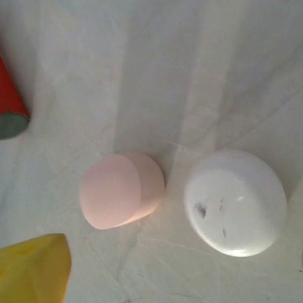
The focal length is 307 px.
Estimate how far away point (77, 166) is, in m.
0.244
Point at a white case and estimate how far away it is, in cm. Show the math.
Location: (235, 202)
Endpoints: (203, 159), (269, 247)
Apparent span = sqrt((269 - 203)^2 + (247 - 159)^2) = 110 px
Real span ≈ 4.9 cm
Depth = focal length * real span / apparent span = 307 * 4.9 / 110 = 13.7 cm
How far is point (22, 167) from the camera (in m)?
0.303
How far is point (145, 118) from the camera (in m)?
0.198
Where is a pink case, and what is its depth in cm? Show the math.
Location: (123, 190)
Endpoints: (110, 155), (131, 221)
Apparent span = sqrt((131 - 110)^2 + (221 - 155)^2) = 69 px
Real span ≈ 4.0 cm
Depth = focal length * real span / apparent span = 307 * 4.0 / 69 = 17.8 cm
